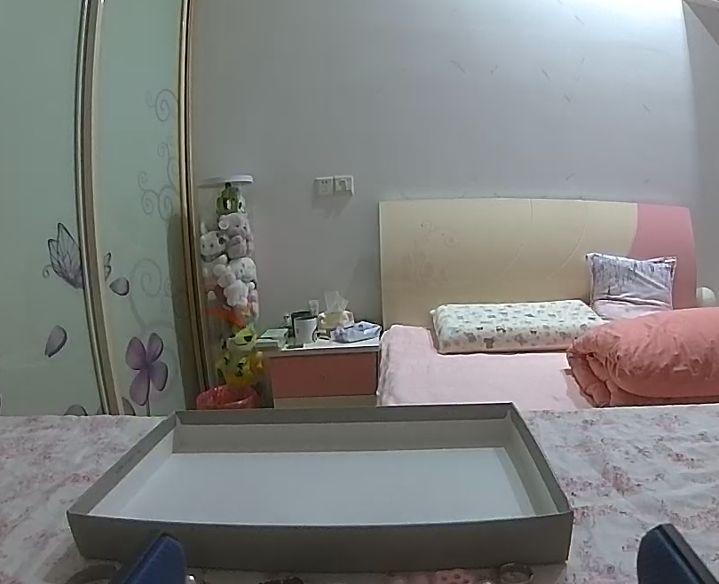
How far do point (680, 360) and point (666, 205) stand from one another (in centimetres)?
147.6

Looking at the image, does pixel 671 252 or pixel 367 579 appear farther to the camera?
pixel 671 252

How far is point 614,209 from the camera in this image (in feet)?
7.51

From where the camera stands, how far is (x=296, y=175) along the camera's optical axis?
2.45 meters

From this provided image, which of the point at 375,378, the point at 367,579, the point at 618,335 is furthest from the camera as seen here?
the point at 375,378

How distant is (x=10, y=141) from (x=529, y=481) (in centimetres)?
150.4

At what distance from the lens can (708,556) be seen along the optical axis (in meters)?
0.26

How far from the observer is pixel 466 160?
93.95 inches

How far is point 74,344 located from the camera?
1.55 metres

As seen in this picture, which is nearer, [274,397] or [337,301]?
[274,397]

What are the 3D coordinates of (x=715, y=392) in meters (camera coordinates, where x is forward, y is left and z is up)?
(1.125, -0.873, -0.220)

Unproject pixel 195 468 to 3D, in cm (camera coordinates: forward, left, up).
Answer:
(45.5, 14.9, -15.2)

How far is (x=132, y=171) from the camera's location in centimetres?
194.2

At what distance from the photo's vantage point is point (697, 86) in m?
2.25

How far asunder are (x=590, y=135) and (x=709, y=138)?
668 mm

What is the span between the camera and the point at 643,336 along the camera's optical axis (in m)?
1.25

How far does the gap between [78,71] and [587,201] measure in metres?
2.12

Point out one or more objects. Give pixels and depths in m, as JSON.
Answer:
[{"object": "bed", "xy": [491, 381], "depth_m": 1.635}, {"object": "empty grey tray", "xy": [318, 539], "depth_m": 0.289}]
